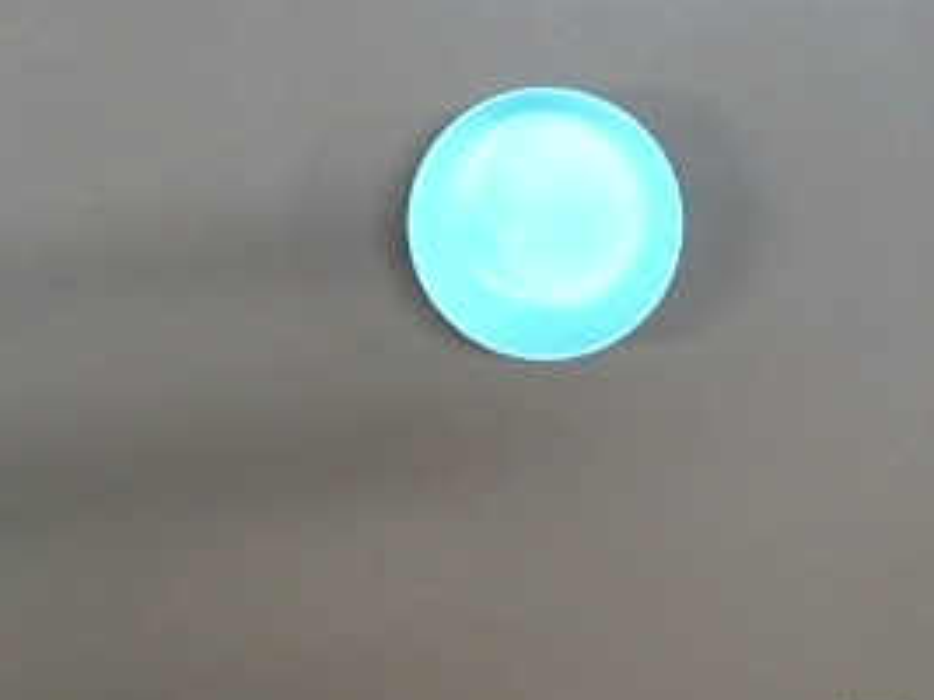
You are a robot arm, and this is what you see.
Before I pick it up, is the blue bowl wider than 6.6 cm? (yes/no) Yes
